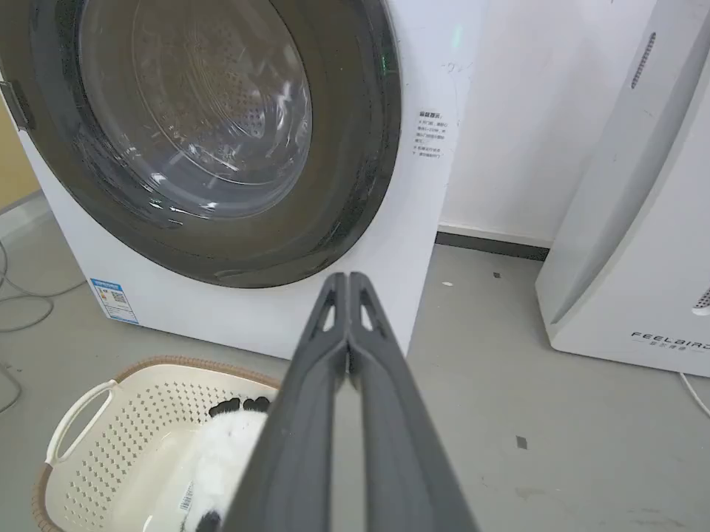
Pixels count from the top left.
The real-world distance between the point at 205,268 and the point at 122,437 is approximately 0.27 m.
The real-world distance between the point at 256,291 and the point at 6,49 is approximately 0.43 m.
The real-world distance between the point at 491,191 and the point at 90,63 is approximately 0.85 m.
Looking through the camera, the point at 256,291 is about 0.58 m away.
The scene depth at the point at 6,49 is 0.39 m.
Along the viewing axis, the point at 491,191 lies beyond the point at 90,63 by 0.51 m.
